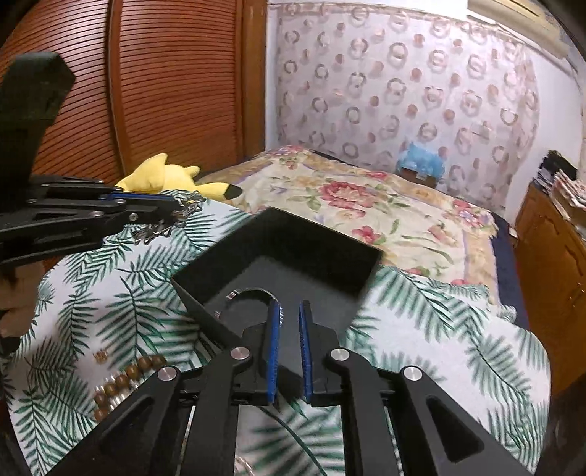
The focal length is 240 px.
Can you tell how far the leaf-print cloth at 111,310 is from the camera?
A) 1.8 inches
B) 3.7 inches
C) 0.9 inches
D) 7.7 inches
D

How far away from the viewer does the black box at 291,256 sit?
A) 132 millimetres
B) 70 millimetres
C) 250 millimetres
C

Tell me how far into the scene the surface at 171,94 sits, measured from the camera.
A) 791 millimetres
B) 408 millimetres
A

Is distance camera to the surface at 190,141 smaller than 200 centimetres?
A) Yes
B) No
A

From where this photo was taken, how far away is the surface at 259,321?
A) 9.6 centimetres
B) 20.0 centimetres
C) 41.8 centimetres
B

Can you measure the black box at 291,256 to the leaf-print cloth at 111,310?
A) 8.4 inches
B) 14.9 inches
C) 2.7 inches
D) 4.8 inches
A

